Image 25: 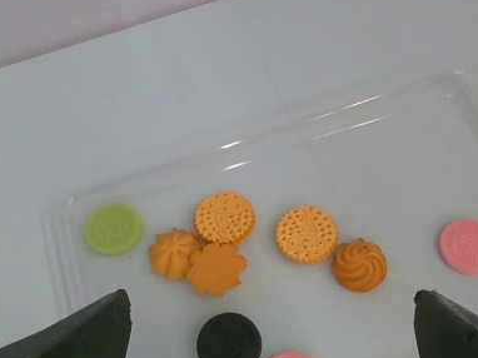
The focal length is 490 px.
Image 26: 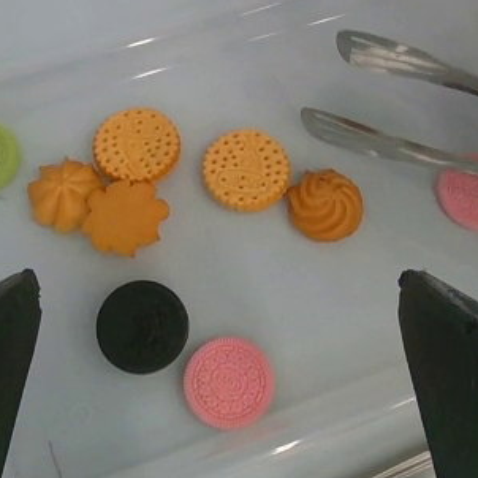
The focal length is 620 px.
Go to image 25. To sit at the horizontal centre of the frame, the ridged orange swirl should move left.
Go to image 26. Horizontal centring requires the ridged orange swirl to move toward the left.
